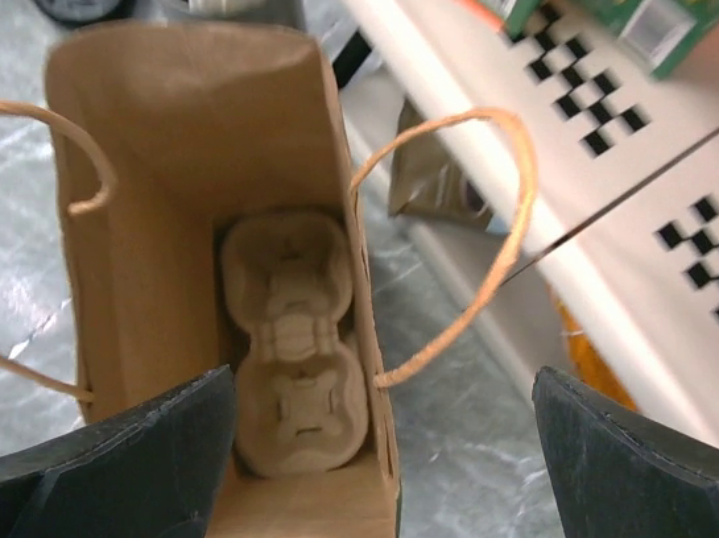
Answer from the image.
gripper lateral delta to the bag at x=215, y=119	Left 0.093 m.
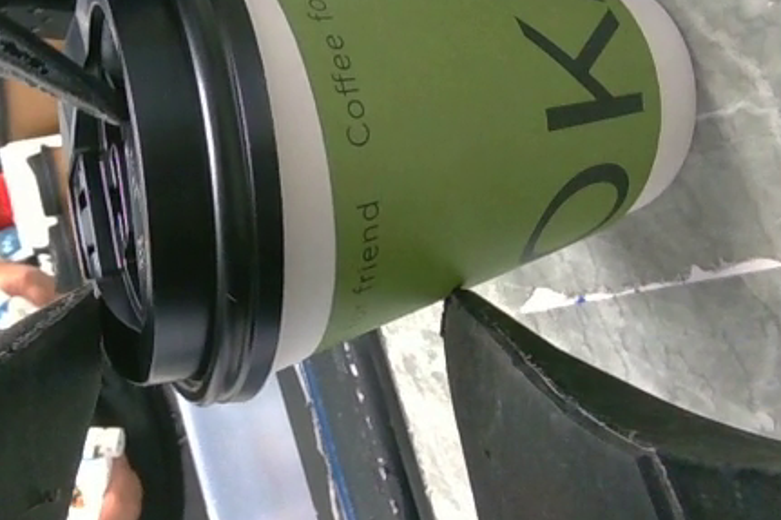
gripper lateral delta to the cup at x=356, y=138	Right 0.014 m.
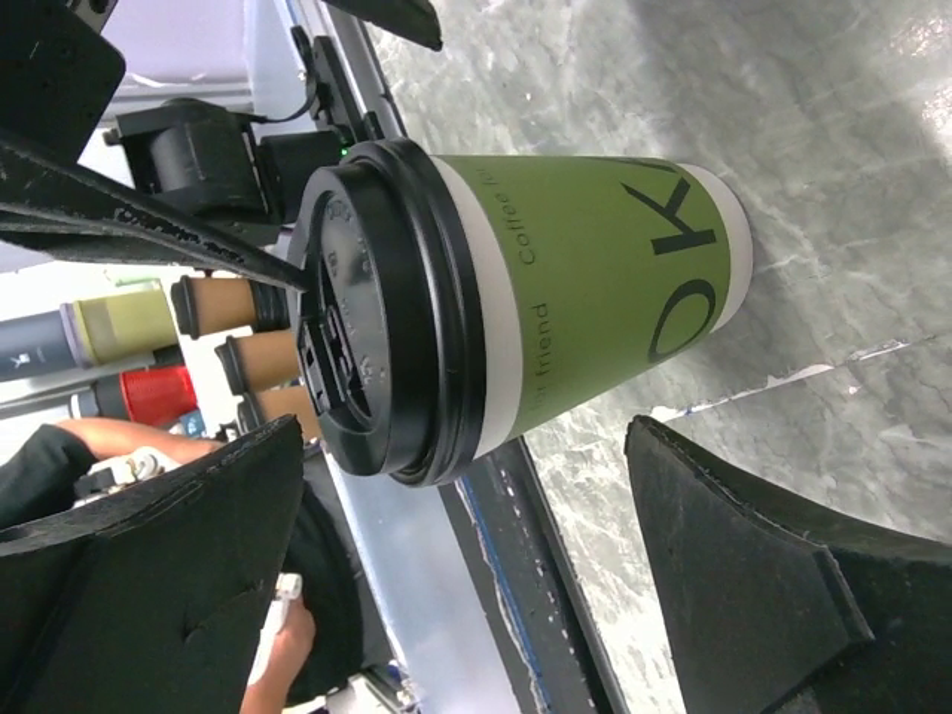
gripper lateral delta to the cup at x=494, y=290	Right 0.007 m.
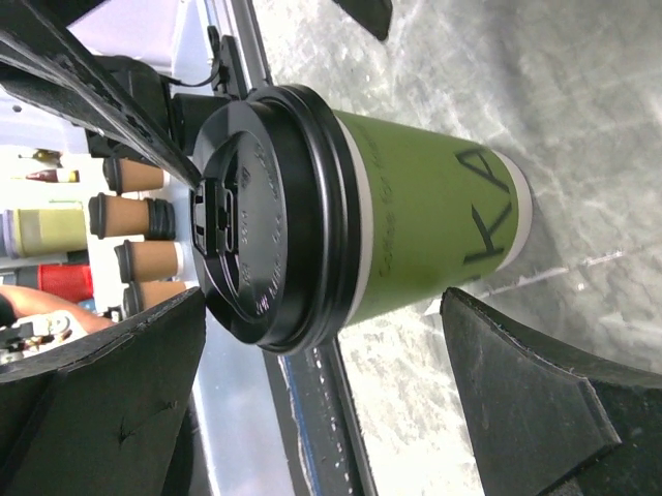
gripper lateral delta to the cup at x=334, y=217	Right 0.004 m.
